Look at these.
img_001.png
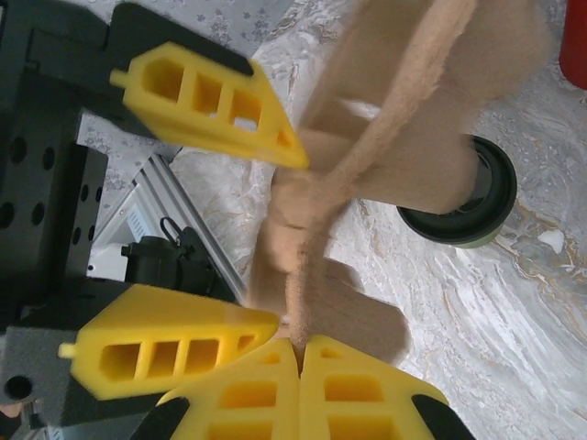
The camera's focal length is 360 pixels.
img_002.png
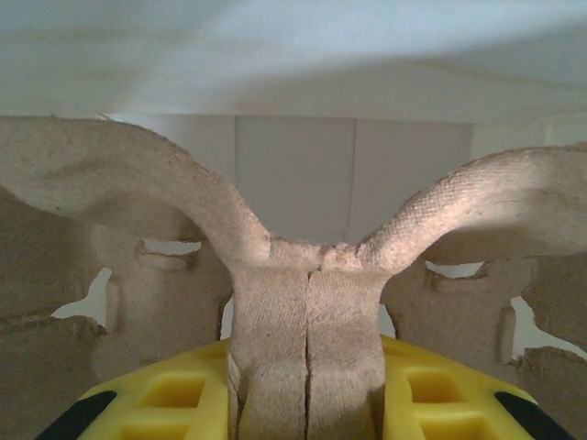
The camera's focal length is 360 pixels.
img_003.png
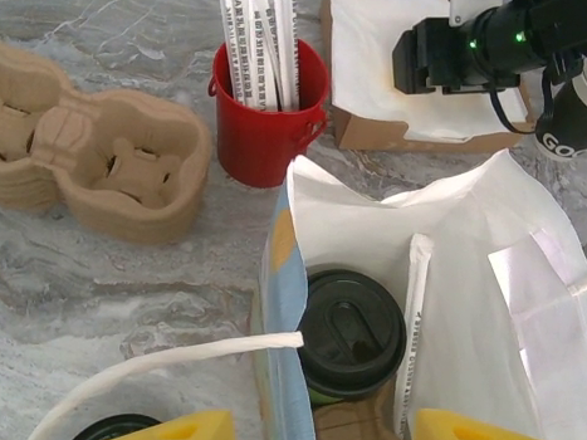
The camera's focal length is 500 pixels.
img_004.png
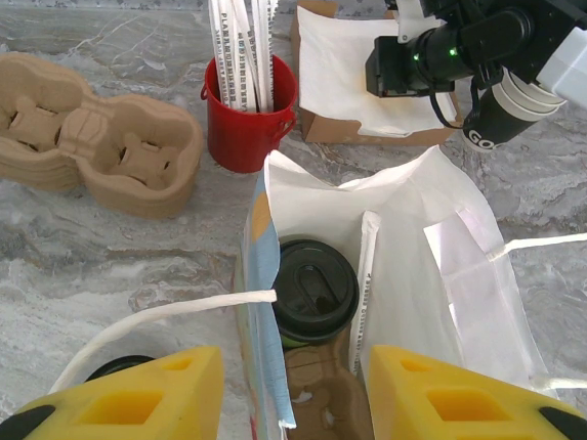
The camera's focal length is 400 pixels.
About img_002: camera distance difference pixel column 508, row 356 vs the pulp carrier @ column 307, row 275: 47 millimetres
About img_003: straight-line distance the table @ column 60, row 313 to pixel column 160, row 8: 371 millimetres
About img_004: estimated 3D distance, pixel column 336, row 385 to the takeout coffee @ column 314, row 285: 127 millimetres
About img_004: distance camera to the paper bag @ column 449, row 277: 248 millimetres
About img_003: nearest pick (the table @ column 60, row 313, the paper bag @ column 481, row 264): the paper bag
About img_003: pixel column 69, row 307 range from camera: 429 millimetres
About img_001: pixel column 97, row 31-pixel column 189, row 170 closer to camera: pixel column 97, row 31
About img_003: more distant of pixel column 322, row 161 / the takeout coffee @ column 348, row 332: pixel column 322, row 161
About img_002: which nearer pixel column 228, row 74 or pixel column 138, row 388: pixel column 138, row 388
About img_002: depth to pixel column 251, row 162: 213 millimetres
